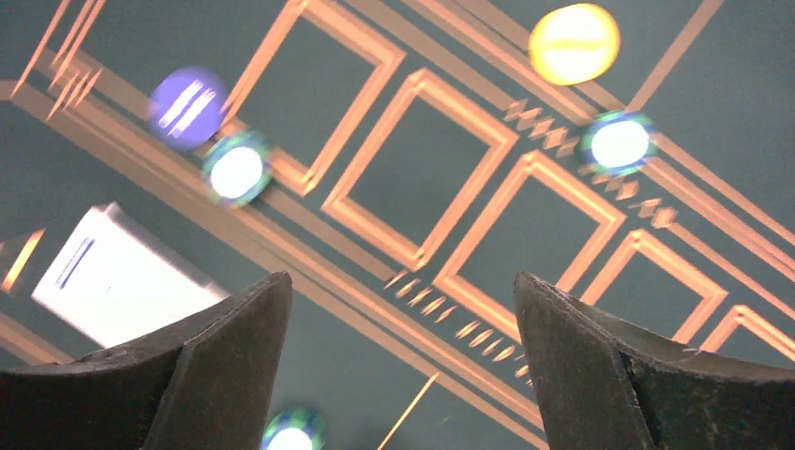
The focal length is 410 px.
> If you guide a person sharing the camera's view toward the yellow disc at column 574, row 43 by clock directions, with 12 straight ahead, is it closer to 3 o'clock or 9 o'clock?
3 o'clock.
> From the camera's view, if the gripper moved a little leftward, would the space between it and the teal chip at column 618, row 142 get smaller or larger?
Larger.
> If the yellow disc at column 574, row 43 is the target, which direction of camera turn would correct the aim, right or left?
Right.
